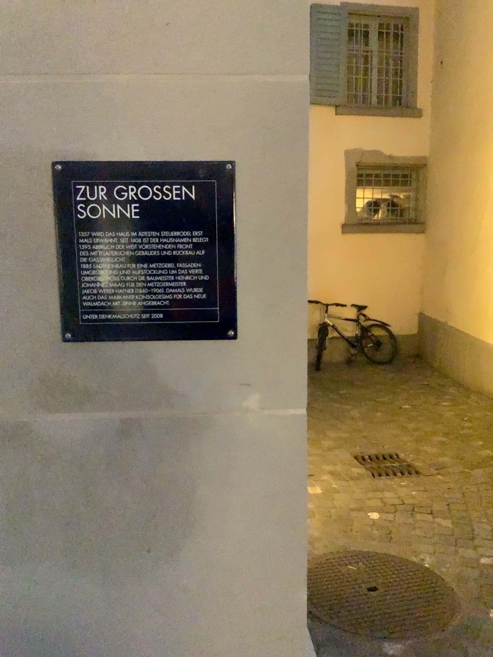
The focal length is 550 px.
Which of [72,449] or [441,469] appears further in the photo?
[441,469]

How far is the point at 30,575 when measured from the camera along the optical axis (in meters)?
0.93

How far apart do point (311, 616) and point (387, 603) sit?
35 cm

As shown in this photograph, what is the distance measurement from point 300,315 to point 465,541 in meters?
2.51

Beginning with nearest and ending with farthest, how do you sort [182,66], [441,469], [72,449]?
[182,66] < [72,449] < [441,469]

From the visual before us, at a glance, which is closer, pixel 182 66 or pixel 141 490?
pixel 182 66

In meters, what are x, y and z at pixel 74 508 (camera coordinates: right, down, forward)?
(-0.29, 0.31, 0.92)

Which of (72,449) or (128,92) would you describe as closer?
(128,92)

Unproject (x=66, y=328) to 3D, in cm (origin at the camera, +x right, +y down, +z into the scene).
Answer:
(-29, 1, 87)

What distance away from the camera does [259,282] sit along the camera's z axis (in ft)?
2.87

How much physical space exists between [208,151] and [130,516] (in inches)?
24.0

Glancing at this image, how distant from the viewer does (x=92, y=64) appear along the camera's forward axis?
825mm

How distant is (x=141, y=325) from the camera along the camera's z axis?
2.87 ft

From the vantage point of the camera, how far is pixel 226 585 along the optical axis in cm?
94

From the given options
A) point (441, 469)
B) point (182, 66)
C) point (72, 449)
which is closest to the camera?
point (182, 66)

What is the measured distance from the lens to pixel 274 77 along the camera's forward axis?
833 mm

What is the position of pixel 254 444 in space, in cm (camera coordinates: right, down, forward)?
(1, 20, 91)

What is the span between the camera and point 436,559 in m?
2.67

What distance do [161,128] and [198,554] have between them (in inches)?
27.6

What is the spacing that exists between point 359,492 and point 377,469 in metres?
0.45

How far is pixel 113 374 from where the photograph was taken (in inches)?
35.0

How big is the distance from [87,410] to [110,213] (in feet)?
1.06

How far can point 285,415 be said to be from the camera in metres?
0.90
